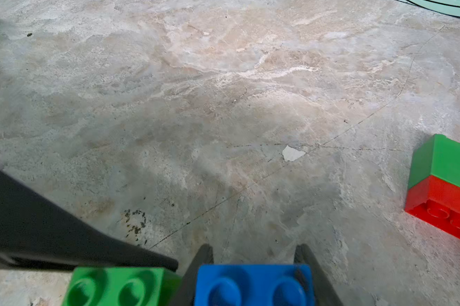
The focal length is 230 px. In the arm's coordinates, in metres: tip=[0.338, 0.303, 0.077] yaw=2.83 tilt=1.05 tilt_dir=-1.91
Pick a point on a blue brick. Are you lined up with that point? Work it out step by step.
Blue brick: at (254, 301)
Spot straight below the gripper: (244, 272)
Offset right in the image ≈ -0.001 m
Offset up in the image ≈ -0.012 m
Image right, in the arm's axes = (cos(yaw), sin(yaw)) = (cos(2.83), sin(2.83)) = (-0.952, 0.307)
Image up, in the arm's axes = (-sin(yaw), cos(yaw)) = (-0.307, -0.952)
Move = offset right × image right + offset up × image up = -0.001 × (-0.952, 0.307) + (-0.012) × (-0.307, -0.952) = (0.005, 0.011) m
Goal = tip + move = (0.338, 0.303) + (0.005, 0.011) = (0.343, 0.314) m
Distance to move = √(0.005² + 0.011²) = 0.012 m
Lined up (within 0.02 m)? 0.012 < 0.02, so yes
